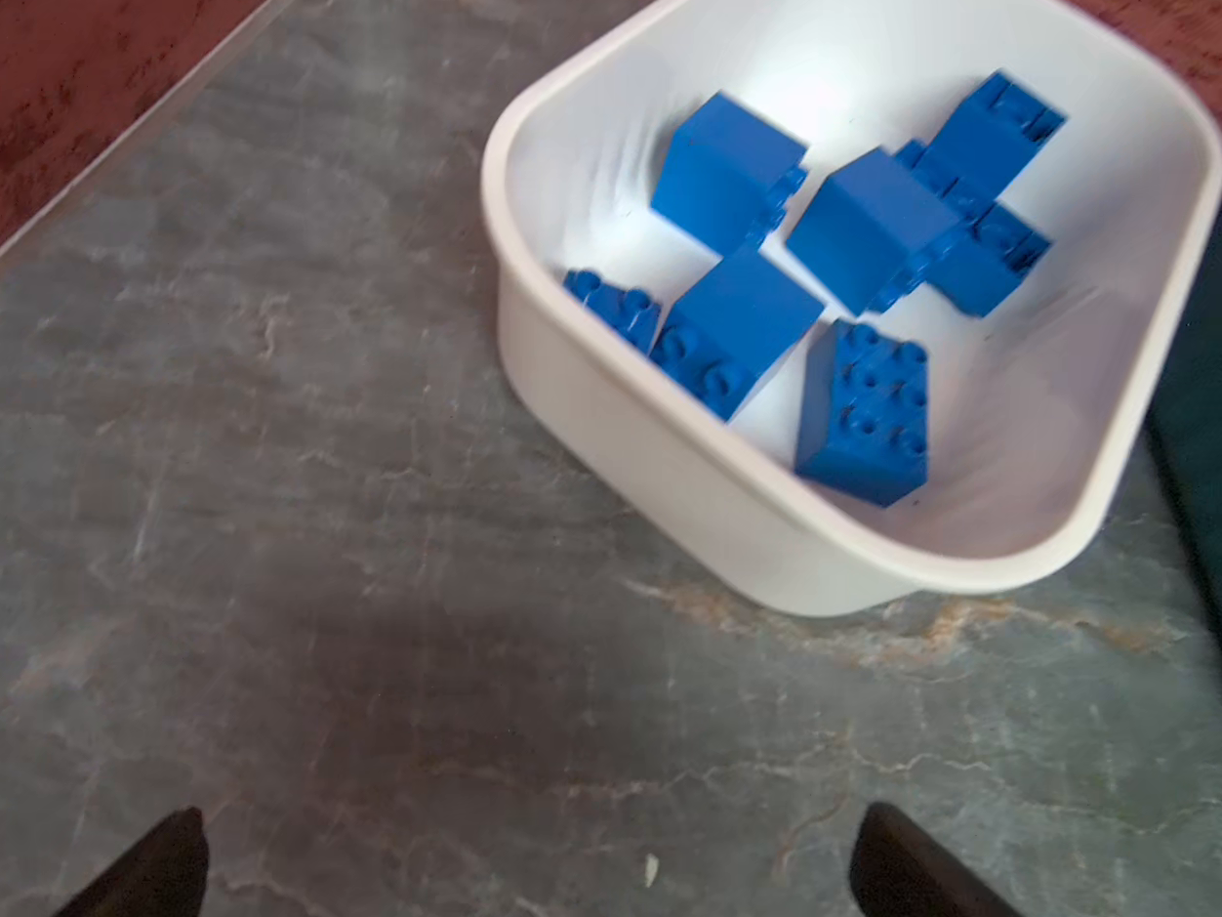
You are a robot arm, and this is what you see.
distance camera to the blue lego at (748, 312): 192 millimetres
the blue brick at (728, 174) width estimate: 45 millimetres
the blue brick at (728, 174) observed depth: 224 millimetres
